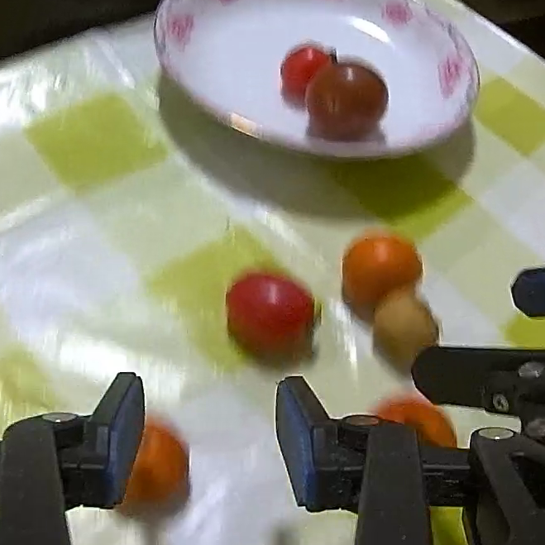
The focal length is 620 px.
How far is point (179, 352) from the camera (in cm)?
23.5
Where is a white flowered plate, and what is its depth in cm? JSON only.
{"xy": [227, 28], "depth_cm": 35.6}
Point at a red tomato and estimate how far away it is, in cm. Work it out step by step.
Location: (272, 312)
Opposite edges: (227, 314), (315, 314)
Span in pixels = 315 - 227 = 88 px
Actual span ≈ 3.4 cm
Depth = focal length * actual span / span in pixels = 620 * 3.4 / 88 = 24.0 cm
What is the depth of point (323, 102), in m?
0.287
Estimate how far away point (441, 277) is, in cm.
26.8
